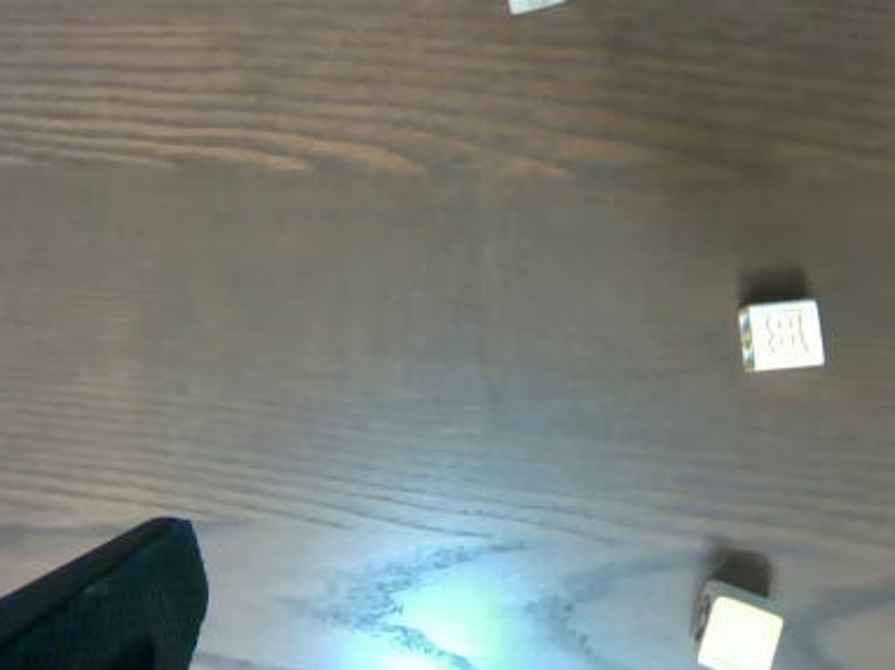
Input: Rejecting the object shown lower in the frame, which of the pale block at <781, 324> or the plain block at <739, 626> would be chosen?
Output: The pale block
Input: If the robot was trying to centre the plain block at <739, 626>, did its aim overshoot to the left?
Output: Yes
